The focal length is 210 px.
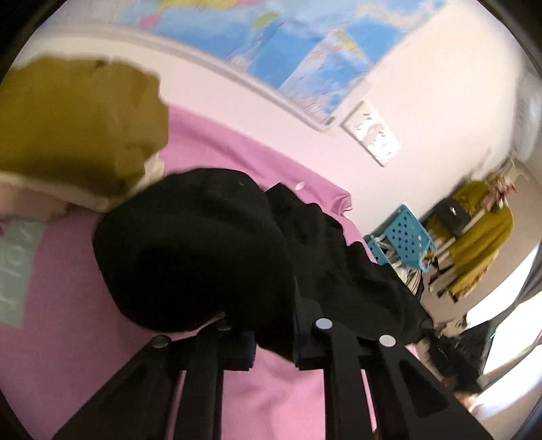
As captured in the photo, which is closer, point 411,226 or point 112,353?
point 112,353

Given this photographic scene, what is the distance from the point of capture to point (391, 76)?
33.9 cm

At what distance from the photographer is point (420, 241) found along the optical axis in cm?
71.8

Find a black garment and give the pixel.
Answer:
[203, 250]

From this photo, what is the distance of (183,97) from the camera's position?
29.8 cm

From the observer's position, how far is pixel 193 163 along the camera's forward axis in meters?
0.303

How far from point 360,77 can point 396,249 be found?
734 millimetres

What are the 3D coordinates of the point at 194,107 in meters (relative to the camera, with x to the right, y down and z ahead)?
(-0.144, -0.234, 0.322)

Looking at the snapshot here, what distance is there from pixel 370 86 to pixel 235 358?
0.546 m

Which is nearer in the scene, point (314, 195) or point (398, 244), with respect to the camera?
point (314, 195)

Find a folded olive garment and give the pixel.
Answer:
[78, 125]

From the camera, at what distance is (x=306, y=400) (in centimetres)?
15.6

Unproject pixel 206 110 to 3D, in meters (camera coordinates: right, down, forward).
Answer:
(-0.124, -0.231, 0.334)

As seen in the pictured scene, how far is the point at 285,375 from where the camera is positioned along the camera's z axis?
0.538 feet

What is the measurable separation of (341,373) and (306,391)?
0.539 ft

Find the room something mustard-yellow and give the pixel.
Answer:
(481,237)

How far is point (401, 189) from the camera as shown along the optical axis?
72.2cm

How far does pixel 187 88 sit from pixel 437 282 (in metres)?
1.354

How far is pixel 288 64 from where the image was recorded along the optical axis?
0.296m

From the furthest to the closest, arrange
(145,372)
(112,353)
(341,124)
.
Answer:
(341,124), (112,353), (145,372)
